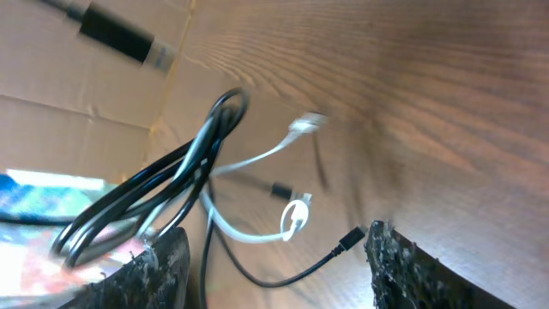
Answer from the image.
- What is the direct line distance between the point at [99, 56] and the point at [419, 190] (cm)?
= 85.9
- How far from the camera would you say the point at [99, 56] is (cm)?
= 76.6
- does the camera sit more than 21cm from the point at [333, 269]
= yes
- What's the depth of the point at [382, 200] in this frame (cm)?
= 25.1
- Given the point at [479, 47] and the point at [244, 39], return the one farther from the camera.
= point at [244, 39]
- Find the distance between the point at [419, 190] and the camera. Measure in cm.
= 22.7
